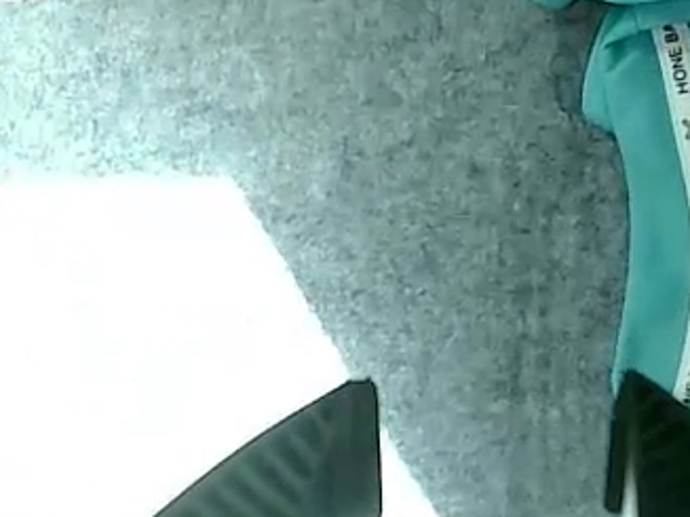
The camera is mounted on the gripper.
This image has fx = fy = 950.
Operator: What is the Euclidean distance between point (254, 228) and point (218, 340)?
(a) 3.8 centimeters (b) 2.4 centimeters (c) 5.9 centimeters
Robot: a
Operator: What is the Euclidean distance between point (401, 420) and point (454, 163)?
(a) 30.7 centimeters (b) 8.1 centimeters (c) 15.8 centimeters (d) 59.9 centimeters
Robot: b
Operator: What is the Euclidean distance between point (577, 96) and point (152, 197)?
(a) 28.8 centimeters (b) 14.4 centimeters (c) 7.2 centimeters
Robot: b
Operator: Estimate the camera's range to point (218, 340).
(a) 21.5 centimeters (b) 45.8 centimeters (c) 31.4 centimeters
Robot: c
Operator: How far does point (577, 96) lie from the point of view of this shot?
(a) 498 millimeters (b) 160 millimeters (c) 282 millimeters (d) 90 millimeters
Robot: c
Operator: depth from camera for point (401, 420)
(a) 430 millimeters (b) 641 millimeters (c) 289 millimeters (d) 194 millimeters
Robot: c
